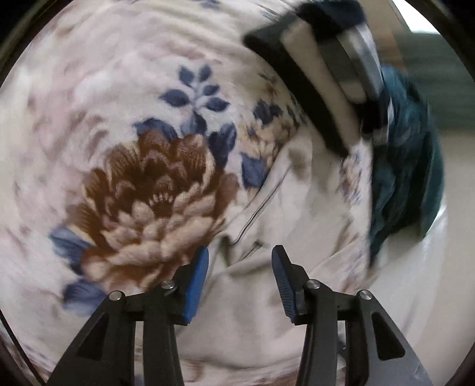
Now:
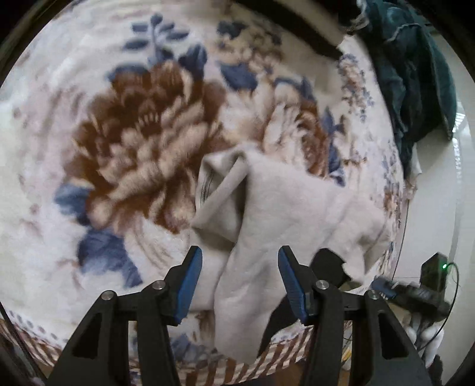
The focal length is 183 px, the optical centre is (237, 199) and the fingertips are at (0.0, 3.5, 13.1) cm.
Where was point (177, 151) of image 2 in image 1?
[179, 238]
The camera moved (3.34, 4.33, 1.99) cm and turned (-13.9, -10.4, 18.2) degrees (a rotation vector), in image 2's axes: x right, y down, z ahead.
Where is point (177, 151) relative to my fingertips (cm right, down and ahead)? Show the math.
In image 1: (179, 238)
Lens distortion: too large to triangulate
Depth by eye ≈ 13.7 cm
Right of the camera ≈ -4.8 cm
Down from the camera ≈ -3.8 cm
From the fingertips = (right, down, depth) − fingertips = (-4.8, -3.8, 13.7) − (0.0, 3.5, 13.1) = (-4.8, -7.3, 0.6) cm
If I closed now, would that point be between the fingertips? no
